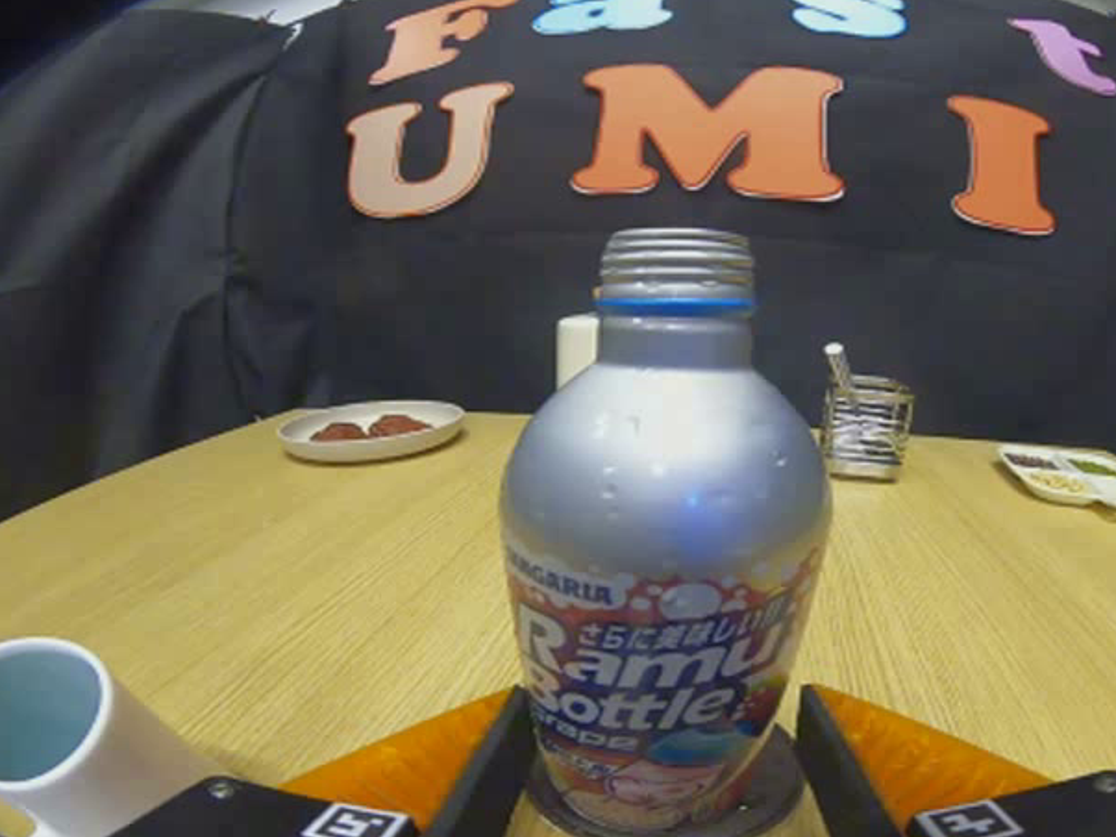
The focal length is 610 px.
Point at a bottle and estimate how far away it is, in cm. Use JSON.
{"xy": [665, 580], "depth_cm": 9.6}
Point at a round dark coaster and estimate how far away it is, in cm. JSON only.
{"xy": [767, 813], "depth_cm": 14.8}
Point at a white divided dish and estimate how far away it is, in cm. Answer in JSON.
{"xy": [1081, 478], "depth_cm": 44.8}
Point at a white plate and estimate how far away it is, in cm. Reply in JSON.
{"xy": [372, 432], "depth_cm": 57.2}
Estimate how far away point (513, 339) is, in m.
0.77
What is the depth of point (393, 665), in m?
0.24
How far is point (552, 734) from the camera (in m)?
0.13
